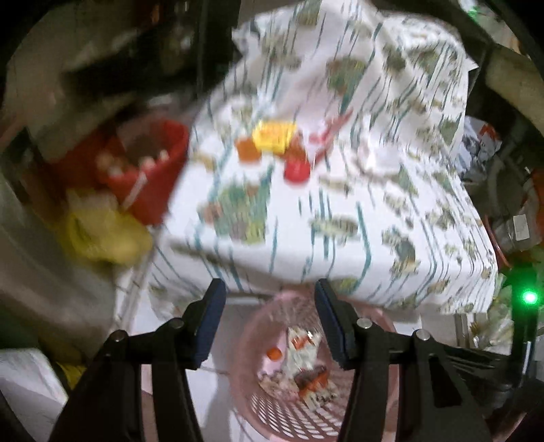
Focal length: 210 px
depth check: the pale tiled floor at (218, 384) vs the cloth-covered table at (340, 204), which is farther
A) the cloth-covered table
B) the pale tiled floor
B) the pale tiled floor
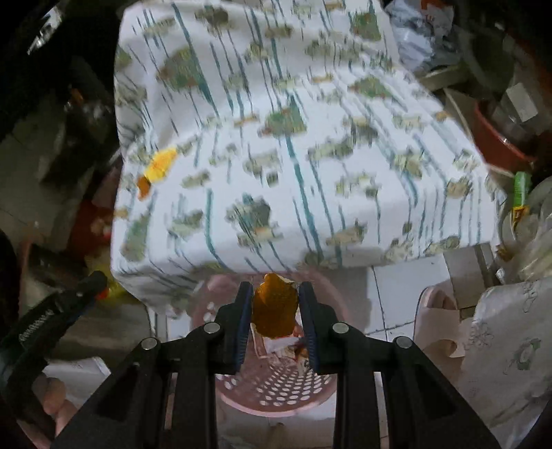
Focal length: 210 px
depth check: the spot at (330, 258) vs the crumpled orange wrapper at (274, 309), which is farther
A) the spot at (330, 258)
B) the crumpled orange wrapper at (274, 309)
A) the spot at (330, 258)
